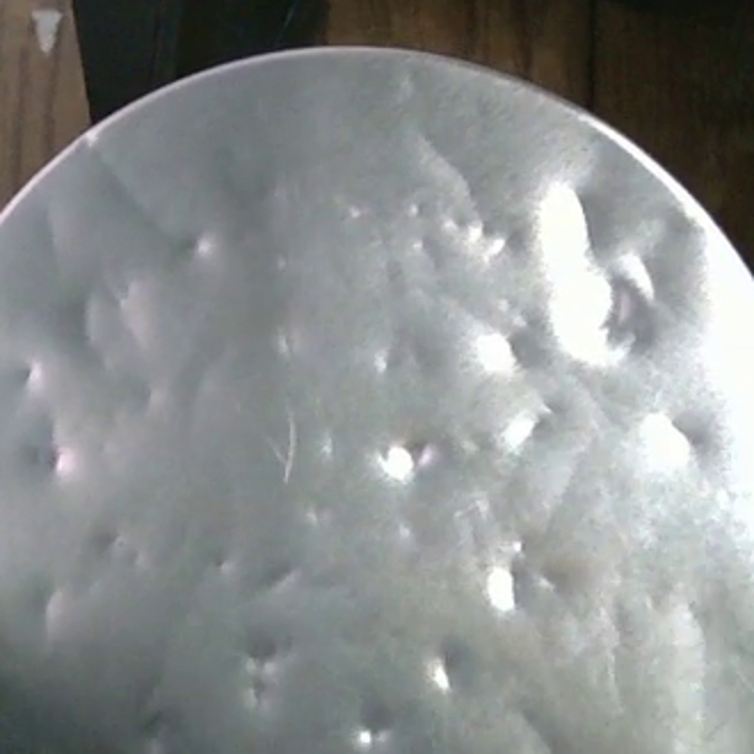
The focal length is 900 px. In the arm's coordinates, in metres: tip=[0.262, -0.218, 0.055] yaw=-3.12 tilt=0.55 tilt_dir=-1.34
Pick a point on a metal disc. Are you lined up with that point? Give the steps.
Metal disc: at (362, 462)
Going straight down, the gripper lands at: (373, 597)
Error right in the picture ≈ 0.001 m
Error up in the picture ≈ 0.016 m
Picture right, in the arm's axes = (cos(yaw), sin(yaw)) = (cos(-3.12), sin(-3.12)) = (-1.000, -0.022)
Picture up, in the arm's axes = (-sin(yaw), cos(yaw)) = (0.022, -1.000)
Move = error right × picture right + error up × picture up = 0.001 × (-1.000, -0.022) + 0.016 × (0.022, -1.000) = (-0.001, -0.016) m
Target = tip + move = (0.262, -0.218) + (-0.001, -0.016) = (0.261, -0.234) m
Distance to move = √((-0.001)² + (-0.016)²) = 0.016 m
Lined up (within 0.02 m)? 0.016 < 0.02, so yes
